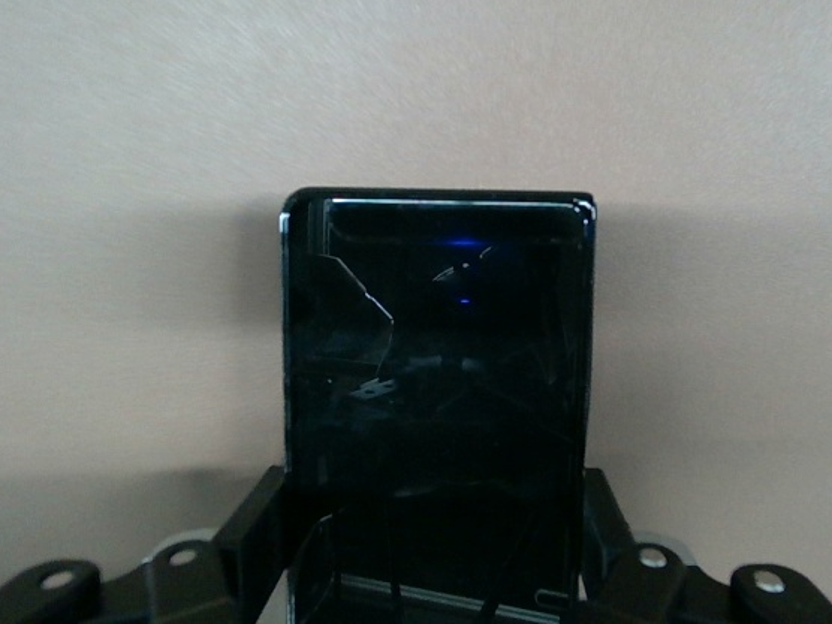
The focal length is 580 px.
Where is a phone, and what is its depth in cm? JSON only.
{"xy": [439, 306], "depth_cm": 12.7}
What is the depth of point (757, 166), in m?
0.161
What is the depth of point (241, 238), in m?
0.144
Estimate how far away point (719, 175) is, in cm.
16.0
